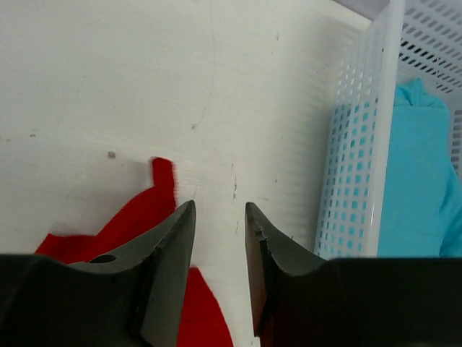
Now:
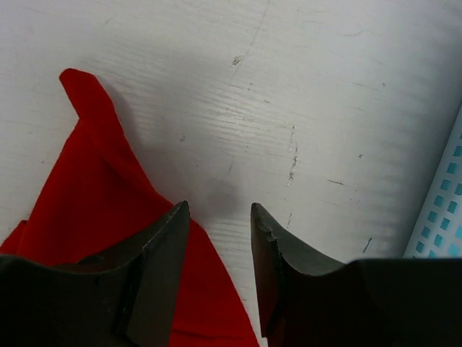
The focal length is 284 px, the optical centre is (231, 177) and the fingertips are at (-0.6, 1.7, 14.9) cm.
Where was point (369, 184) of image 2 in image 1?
[284, 199]
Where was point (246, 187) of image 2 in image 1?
[206, 207]
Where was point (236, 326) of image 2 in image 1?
[208, 310]
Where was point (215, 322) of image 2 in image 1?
[192, 309]
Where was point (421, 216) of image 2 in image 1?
[319, 219]
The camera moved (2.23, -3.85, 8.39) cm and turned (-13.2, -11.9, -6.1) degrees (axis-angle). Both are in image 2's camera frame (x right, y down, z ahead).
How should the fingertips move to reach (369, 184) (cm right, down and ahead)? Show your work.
In image 1: (284, 199)
Lens distortion: small
With the camera's turn undone = (284, 199) rotated by (13.2, 11.9, 6.1) degrees = (350, 142)
Parallax in y = 142 - 184 = -42 px
Pixels from centre = 142 - 177 = -35 px
Depth = (focal length * move down - pixels from centre * move ahead) / parallax = (284 * (-3.85) - (-35) * 8.39) / (-42) = (-1093.4 - (-293.65)) / (-42) = -799.75 / (-42) = 19.0 cm
Right of the camera = (x - centre x) * depth / focal length = (369 - 231) * 19.0 / 284 = 9.2 cm
Down from the camera = (y - centre y) * depth / focal length = (184 - 177) * 19.0 / 284 = 0.5 cm
Offset = (right, down, depth) - fingertips = (9.2, 0.5, 19.0) - (-0.6, 1.7, 14.9) = (9.8, -1.2, 4.1) cm
Between the fingers? no
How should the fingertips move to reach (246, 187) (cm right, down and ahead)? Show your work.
In image 1: (206, 207)
Lens distortion: small
With the camera's turn undone = (206, 207) rotated by (13.2, 11.9, 6.1) degrees = (266, 141)
Parallax in y = 141 - 187 = -46 px
Pixels from centre = 141 - 177 = -36 px
Depth = (focal length * move down - pixels from centre * move ahead) / parallax = (284 * (-3.85) - (-36) * 8.39) / (-46) = (-1093.4 - (-302.04)) / (-46) = -791.36 / (-46) = 17.2 cm
Right of the camera = (x - centre x) * depth / focal length = (246 - 231) * 17.2 / 284 = 0.9 cm
Down from the camera = (y - centre y) * depth / focal length = (187 - 177) * 17.2 / 284 = 0.6 cm
Offset = (right, down, depth) - fingertips = (0.9, 0.6, 17.2) - (-0.6, 1.7, 14.9) = (1.5, -1.1, 2.3) cm
Between the fingers? no
